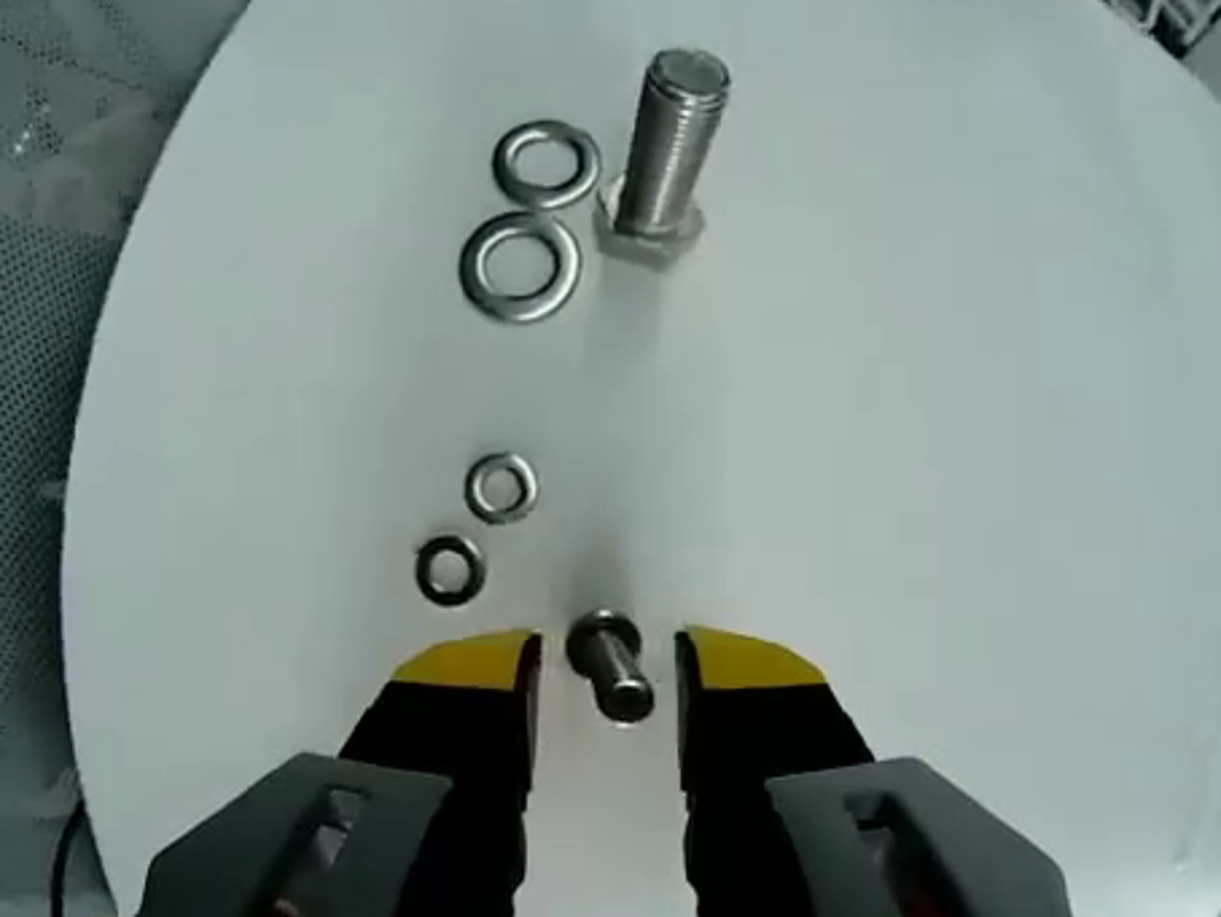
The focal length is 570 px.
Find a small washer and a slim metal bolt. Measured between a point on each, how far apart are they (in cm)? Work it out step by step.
Small washer: pixel (539, 133), depth: about 18.3 cm
Slim metal bolt: pixel (684, 98), depth: about 11.1 cm
Gap in the image plane: about 4.5 cm
Depth gap = 18.3 - 11.1 = 7.2 cm
Straight-line distance = sqrt(gap in the image plane^2 + depth gap^2) = sqrt(4.5^2 + 7.2^2) = 8.5 cm
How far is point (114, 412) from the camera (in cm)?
14.9
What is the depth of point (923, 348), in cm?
17.2
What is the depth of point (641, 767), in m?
0.133
